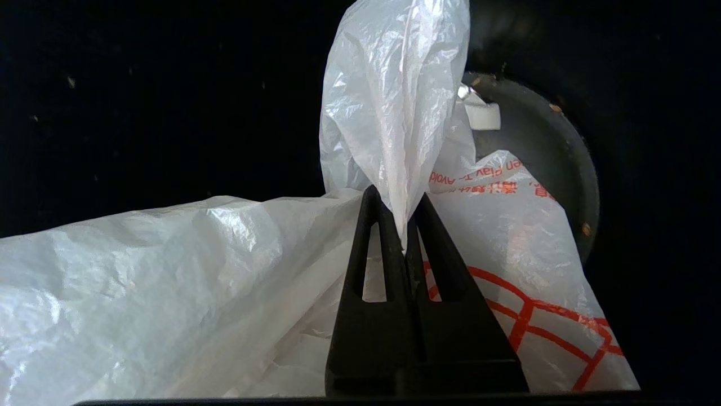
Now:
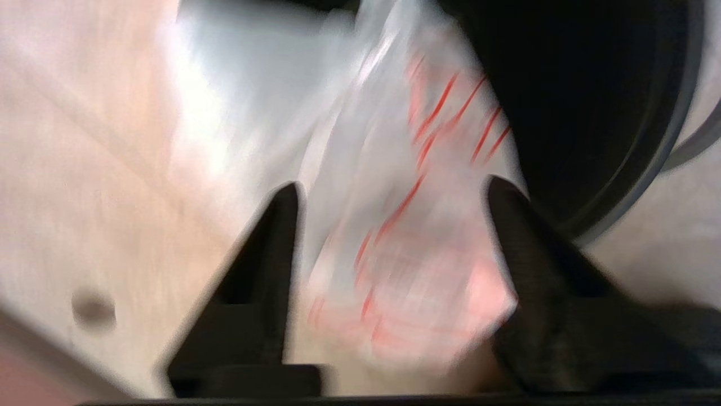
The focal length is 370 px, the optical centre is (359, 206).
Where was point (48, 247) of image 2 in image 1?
out of view
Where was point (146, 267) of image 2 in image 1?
out of view
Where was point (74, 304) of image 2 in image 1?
out of view
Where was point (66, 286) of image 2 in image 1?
out of view
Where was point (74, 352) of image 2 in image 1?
out of view
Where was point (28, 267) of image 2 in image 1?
out of view
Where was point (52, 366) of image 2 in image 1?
out of view
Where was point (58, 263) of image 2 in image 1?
out of view
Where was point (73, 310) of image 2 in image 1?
out of view
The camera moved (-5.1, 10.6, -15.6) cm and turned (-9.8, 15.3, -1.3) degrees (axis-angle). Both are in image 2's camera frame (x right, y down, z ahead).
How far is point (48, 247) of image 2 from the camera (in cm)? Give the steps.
Same point in image 1: out of view, so can't triangulate
Depth: about 52.5 cm
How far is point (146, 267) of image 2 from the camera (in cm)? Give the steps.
Same point in image 1: out of view, so can't triangulate
Depth: about 53.0 cm
